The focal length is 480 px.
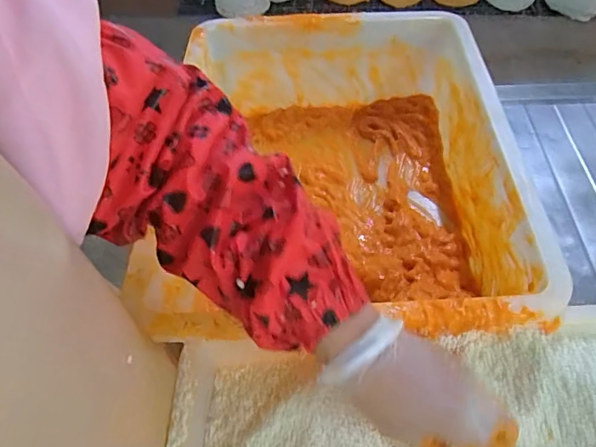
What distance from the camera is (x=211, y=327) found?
385mm

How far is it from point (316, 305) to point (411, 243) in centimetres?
30.4

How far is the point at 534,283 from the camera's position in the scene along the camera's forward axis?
1.358 ft

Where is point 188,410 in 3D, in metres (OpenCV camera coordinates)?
(-0.084, 0.144, 0.368)

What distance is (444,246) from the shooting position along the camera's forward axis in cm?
56.8

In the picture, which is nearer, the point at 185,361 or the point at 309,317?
the point at 309,317

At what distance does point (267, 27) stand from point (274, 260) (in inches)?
19.94

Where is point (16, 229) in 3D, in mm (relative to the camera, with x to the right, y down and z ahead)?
(-122, 3, 221)

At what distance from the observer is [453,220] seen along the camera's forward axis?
609 millimetres

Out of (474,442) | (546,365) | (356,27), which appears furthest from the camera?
(356,27)

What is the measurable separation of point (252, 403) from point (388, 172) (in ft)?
1.300

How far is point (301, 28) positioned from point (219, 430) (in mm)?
545

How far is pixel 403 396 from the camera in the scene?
0.969ft

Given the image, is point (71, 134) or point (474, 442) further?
point (474, 442)

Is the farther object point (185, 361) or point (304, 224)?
point (185, 361)

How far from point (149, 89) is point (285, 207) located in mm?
105

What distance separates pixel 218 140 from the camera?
349 mm

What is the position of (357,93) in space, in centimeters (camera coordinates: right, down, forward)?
(9.4, -20.0, 75.3)

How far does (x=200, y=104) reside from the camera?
1.130ft

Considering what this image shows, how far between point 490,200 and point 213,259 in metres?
0.339

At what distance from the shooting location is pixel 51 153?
24.9 centimetres

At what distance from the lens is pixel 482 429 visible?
283 mm

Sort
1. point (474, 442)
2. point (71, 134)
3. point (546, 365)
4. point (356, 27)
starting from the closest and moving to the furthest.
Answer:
point (71, 134) → point (474, 442) → point (546, 365) → point (356, 27)
